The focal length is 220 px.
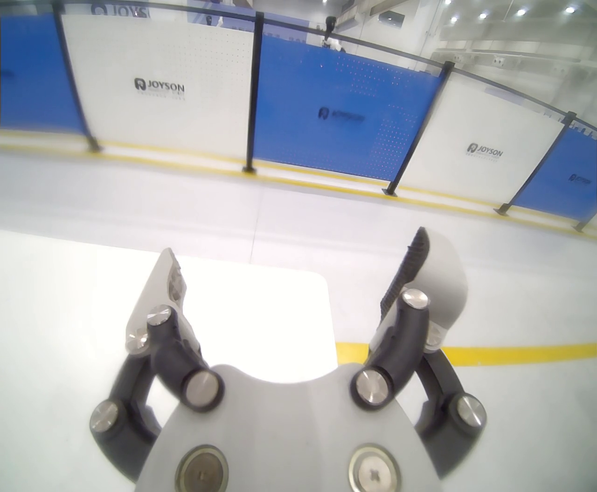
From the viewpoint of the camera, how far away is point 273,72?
164.6 centimetres

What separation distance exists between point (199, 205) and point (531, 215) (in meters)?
3.506

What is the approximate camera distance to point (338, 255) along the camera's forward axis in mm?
1458

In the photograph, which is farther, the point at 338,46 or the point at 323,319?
the point at 338,46

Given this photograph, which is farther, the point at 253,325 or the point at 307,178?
the point at 307,178

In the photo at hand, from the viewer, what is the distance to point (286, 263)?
4.386 ft

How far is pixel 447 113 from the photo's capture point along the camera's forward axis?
5.992 ft

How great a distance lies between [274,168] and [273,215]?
0.685 metres

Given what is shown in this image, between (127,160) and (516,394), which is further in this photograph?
(127,160)

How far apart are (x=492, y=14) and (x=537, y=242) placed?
1.989 metres

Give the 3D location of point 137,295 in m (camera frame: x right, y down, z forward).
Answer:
(-0.278, 0.105, 0.386)

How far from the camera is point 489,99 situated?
1.745 metres

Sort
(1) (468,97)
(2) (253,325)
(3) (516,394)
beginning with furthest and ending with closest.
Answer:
(1) (468,97)
(3) (516,394)
(2) (253,325)

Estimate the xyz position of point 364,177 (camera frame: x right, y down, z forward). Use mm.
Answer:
(680, -573, 2216)

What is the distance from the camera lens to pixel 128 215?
4.684 feet

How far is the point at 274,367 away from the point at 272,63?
194.8 cm

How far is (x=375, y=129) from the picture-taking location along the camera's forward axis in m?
1.916

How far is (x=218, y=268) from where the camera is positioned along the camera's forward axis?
0.460 metres

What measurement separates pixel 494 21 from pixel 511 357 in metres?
2.348

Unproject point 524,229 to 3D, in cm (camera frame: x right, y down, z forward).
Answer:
(230.1, -5.5, 212.7)

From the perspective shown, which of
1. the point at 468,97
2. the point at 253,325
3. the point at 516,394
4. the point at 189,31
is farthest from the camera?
the point at 468,97

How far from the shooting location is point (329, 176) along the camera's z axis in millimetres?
2200

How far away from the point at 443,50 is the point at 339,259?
5.979ft
